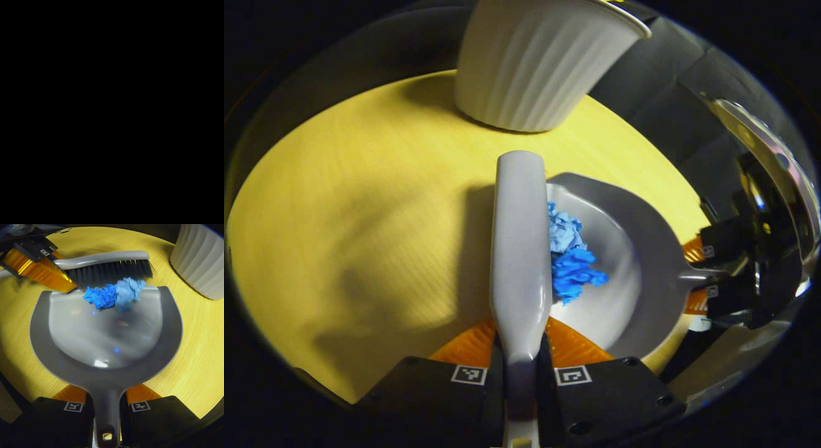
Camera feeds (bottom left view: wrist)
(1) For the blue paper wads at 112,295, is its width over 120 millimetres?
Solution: No.
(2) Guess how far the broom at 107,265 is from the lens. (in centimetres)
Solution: It's about 15.0 centimetres away.
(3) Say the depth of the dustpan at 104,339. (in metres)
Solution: That's 0.167 metres.
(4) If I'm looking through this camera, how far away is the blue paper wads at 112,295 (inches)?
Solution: It's 6.6 inches away.
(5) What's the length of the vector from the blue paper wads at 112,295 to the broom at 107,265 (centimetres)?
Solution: I get 6.0 centimetres.
